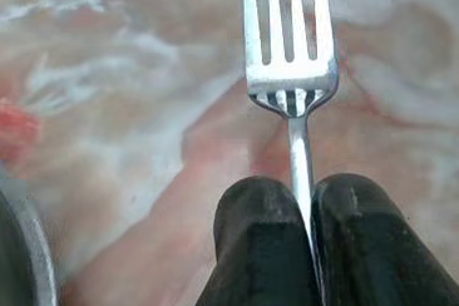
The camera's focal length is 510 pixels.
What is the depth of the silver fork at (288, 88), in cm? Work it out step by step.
True span ~ 2.3 cm
Edge pixels: (248, 90), (337, 87)
Apparent span = sqrt((337 - 248)**2 + (90 - 87)**2) = 89 px
Depth = focal length * true span / apparent span = 510 * 2.3 / 89 = 13.2 cm
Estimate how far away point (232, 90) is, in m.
0.24
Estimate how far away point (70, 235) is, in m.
0.19
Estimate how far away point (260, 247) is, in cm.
7.0
